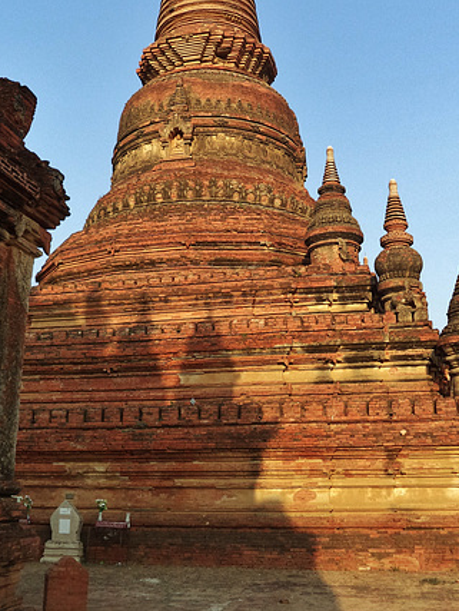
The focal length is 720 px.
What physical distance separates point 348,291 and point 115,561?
982 centimetres

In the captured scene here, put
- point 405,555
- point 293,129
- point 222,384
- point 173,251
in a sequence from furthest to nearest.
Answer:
point 293,129 → point 173,251 → point 222,384 → point 405,555

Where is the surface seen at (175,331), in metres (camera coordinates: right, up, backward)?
(-1.44, -0.68, -19.01)

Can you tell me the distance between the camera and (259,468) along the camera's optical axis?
14983 millimetres

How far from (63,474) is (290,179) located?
17.1m

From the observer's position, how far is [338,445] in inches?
579

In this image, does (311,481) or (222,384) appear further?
(222,384)

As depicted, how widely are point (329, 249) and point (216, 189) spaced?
19.2 ft

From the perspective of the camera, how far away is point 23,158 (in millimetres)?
7811

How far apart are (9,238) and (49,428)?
9.26 m

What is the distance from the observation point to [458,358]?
694 inches

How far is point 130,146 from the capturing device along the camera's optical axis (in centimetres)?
3018

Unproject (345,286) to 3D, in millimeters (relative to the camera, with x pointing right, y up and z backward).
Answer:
(3270, 530, -20263)

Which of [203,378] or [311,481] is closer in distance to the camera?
[311,481]

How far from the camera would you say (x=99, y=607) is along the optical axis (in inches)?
401

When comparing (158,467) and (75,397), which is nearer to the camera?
(158,467)

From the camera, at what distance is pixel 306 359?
58.6 ft

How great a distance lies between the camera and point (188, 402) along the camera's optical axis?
17553 millimetres

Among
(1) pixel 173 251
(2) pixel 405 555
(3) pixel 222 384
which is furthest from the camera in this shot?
(1) pixel 173 251

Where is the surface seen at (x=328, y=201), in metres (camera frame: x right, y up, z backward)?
(3.18, 3.37, -23.05)

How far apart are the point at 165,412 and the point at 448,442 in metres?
5.97

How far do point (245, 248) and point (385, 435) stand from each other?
1054 cm

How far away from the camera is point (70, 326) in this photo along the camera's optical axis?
2212 cm
